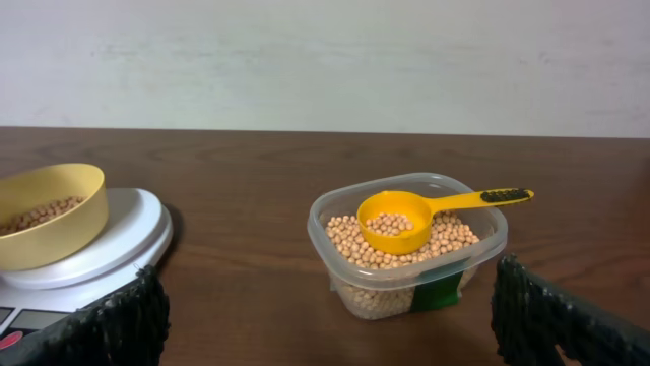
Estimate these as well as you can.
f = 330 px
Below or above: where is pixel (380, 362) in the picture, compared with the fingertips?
below
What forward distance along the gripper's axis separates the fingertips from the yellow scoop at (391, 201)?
0.204 m
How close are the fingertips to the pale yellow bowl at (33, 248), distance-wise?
0.282 m
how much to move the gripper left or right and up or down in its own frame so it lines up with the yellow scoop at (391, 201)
0.064 m right, 0.076 m down
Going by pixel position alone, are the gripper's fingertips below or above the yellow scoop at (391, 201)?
below
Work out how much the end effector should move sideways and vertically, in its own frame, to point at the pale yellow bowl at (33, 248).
0.230 m left, 0.085 m down
